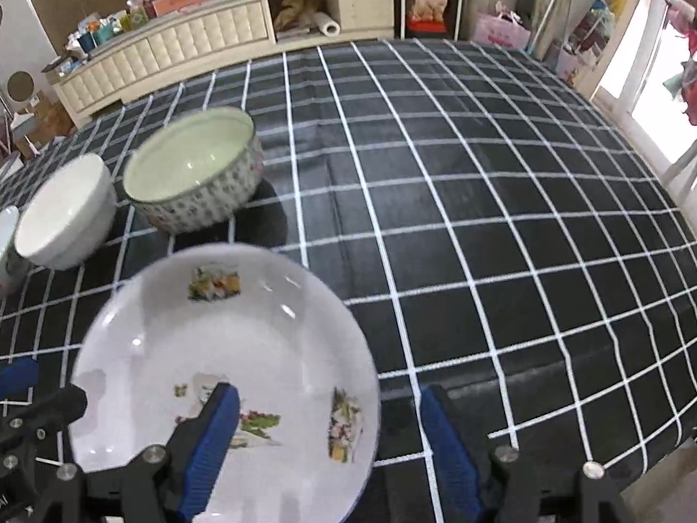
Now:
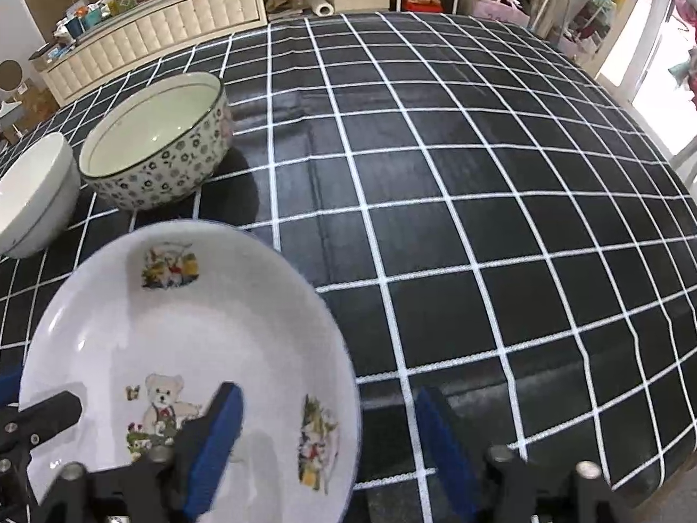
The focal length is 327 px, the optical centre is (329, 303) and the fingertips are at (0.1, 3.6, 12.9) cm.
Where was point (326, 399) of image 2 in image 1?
[352, 390]
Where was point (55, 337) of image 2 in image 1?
[106, 343]
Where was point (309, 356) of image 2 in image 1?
[337, 356]
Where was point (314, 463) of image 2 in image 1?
[342, 441]
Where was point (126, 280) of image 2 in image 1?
[175, 293]
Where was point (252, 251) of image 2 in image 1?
[289, 271]
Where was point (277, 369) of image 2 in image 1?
[310, 368]
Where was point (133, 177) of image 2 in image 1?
[181, 204]
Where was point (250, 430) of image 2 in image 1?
[285, 418]
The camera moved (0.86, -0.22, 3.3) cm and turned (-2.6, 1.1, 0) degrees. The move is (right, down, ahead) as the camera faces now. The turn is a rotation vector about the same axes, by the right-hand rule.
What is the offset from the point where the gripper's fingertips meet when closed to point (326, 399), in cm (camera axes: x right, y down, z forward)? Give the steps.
Same point in image 1: (352, 390)
Lens distortion: small
Corrected for the turn = (352, 390) rotated by (2.6, -1.1, 0) degrees = (345, 374)
Disparity in y = 374 - 399 = -25 px
Pixels from centre = 374 - 303 = 71 px
Depth = (focal length * move down - pixels from centre * move ahead) / disparity = (327 * (-0.22) - 71 * 3.3) / (-25) = (-71.94 - 234.3) / (-25) = -306.24 / (-25) = 12.2 cm
Right of the camera = (x - centre x) * depth / focal length = (326 - 329) * 12.2 / 327 = -0.1 cm
Down from the camera = (y - centre y) * depth / focal length = (399 - 303) * 12.2 / 327 = 3.6 cm
Offset = (right, down, depth) - fingertips = (-0.1, 3.6, 12.2) - (0.1, 3.6, 12.9) = (-0.2, 0.0, -0.7) cm
Between the fingers? yes
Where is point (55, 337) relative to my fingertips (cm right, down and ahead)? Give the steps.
Same point in image 1: (106, 343)
Lens distortion: too large to triangulate
Estimated depth ~ 12.8 cm
Right of the camera ~ -14.7 cm
Down from the camera ~ 1.8 cm
Offset = (right, down, depth) - fingertips = (-14.7, 1.8, 12.8) - (0.1, 3.6, 12.9) = (-14.8, -1.8, -0.1) cm
Between the fingers? no
